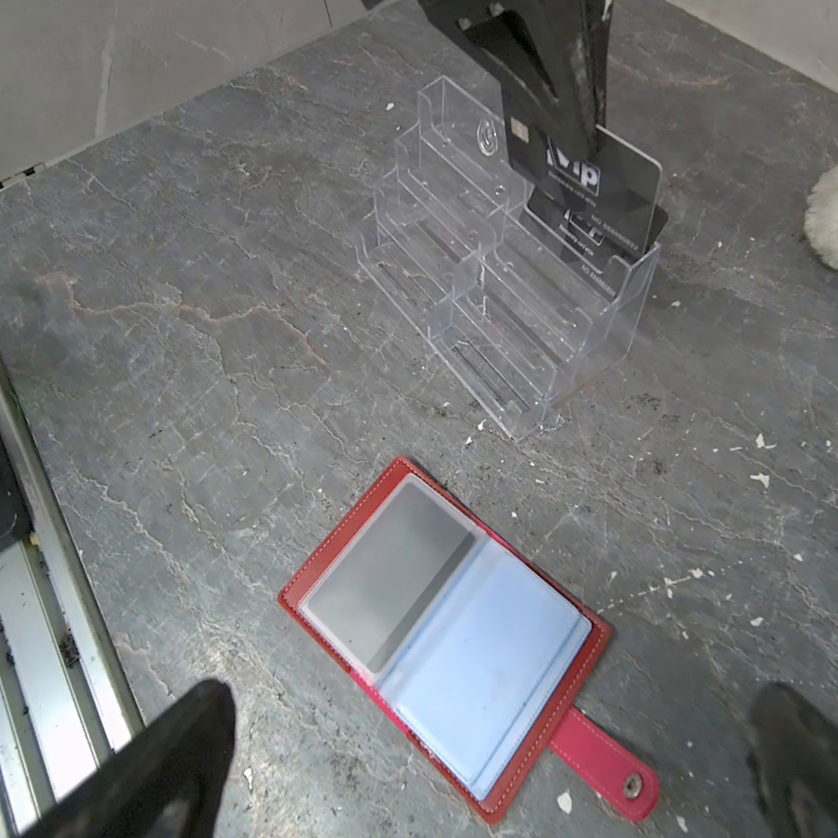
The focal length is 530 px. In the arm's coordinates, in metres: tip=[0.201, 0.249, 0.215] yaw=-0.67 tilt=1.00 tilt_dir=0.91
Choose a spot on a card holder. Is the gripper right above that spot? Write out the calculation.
Card holder: at (451, 634)
Spot straight below the gripper: (499, 727)
Offset right in the image ≈ -0.025 m
Offset up in the image ≈ 0.041 m
Image right, in the arm's axes = (cos(yaw), sin(yaw)) = (cos(-0.67), sin(-0.67)) = (0.784, -0.621)
Image up, in the arm's axes = (-sin(yaw), cos(yaw)) = (0.621, 0.784)
Move = offset right × image right + offset up × image up = -0.025 × (0.784, -0.621) + 0.041 × (0.621, 0.784) = (0.006, 0.048) m
Target = tip + move = (0.201, 0.249) + (0.006, 0.048) = (0.207, 0.297) m
Distance to move = √(0.006² + 0.048²) = 0.048 m
Lined up (within 0.02 m)? 0.048 ≥ 0.02, so no
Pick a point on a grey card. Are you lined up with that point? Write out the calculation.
Grey card: at (394, 576)
Spot straight below the gripper: (499, 727)
Offset right in the image ≈ -0.058 m
Offset up in the image ≈ 0.070 m
Image right, in the arm's axes = (cos(yaw), sin(yaw)) = (cos(-0.67), sin(-0.67)) = (0.784, -0.621)
Image up, in the arm's axes = (-sin(yaw), cos(yaw)) = (0.621, 0.784)
Move = offset right × image right + offset up × image up = -0.058 × (0.784, -0.621) + 0.070 × (0.621, 0.784) = (-0.002, 0.091) m
Target = tip + move = (0.201, 0.249) + (-0.002, 0.091) = (0.199, 0.340) m
Distance to move = √((-0.002)² + 0.091²) = 0.091 m
Lined up (within 0.02 m)? 0.091 ≥ 0.02, so no
